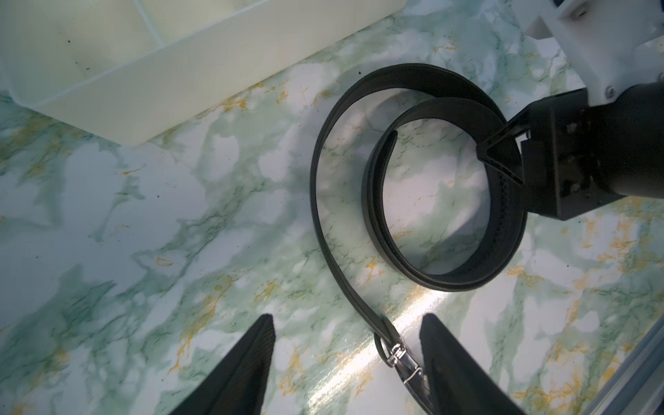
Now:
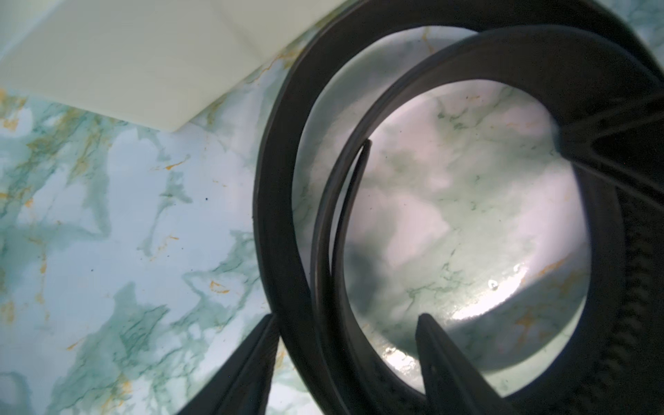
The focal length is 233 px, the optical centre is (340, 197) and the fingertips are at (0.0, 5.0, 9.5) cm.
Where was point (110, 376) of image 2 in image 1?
[45, 350]
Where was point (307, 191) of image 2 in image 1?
[238, 190]
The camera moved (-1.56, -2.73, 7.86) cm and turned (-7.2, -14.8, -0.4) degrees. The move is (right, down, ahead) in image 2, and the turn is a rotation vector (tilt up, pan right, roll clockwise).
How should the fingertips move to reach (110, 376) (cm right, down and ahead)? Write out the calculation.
Match in image 1: (45, 350)
Lens distortion: small
Corrected for the turn = (45, 350) rotated by (7.2, 14.8, 0.4) degrees = (175, 282)
Shift in y = 282 − 376 = -94 px
Pixels from centre = 282 − 197 = 85 px
Depth = (focal length × move down − pixels from centre × move ahead) / shift = (233 × (-2.73) − 85 × 7.86) / (-94) = (-636.09 − 668.1) / (-94) = -1304.19 / (-94) = 13.9 cm
Right of the camera ≈ -13.8 cm
Down from the camera ≈ 10.1 cm
From the fingertips = (right, down, depth) − fingertips = (-13.8, 10.1, 13.9) − (0.0, 5.0, 9.5) = (-13.8, 5.1, 4.4) cm
Would closing now pinch that exact spot? no
